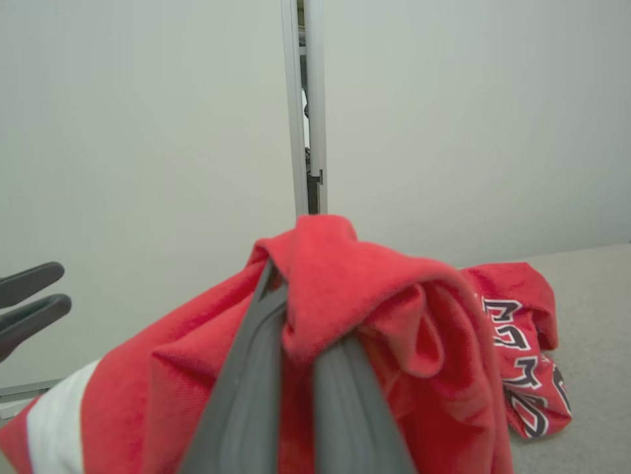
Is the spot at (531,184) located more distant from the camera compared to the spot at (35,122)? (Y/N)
Y

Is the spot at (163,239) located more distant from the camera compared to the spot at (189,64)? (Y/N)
Y

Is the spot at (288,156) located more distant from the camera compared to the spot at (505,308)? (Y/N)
Y

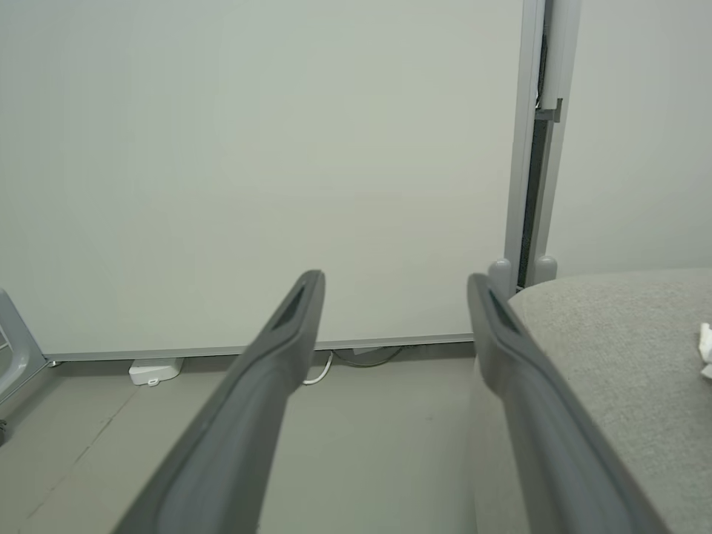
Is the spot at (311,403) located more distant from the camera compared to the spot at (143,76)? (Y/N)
Y

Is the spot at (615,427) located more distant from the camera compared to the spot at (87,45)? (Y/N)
N

